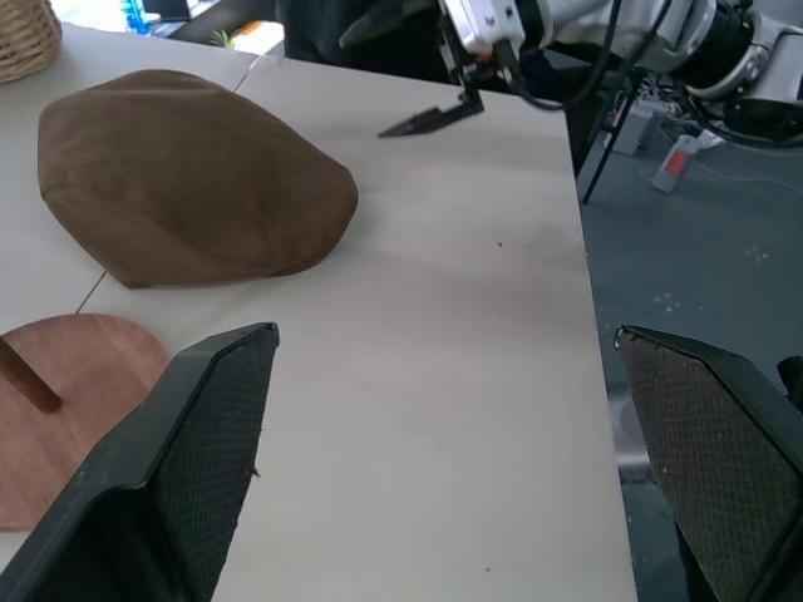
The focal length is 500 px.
1. What's the camera depth reading for the cap, in m? Round it.
0.35 m
2. In the real world, how wide is the cap, in m? Round it.
0.22 m
